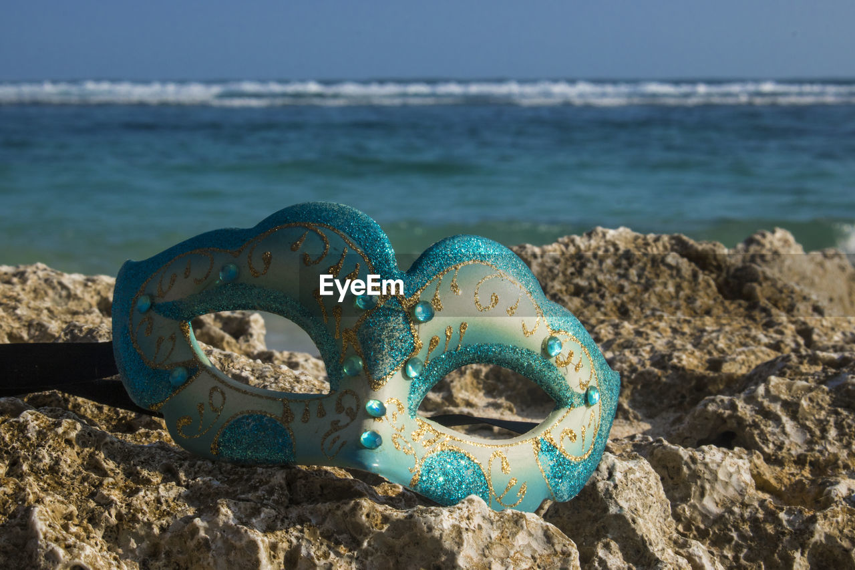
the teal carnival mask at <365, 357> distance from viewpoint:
14.8 in
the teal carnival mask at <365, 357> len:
6.5 in
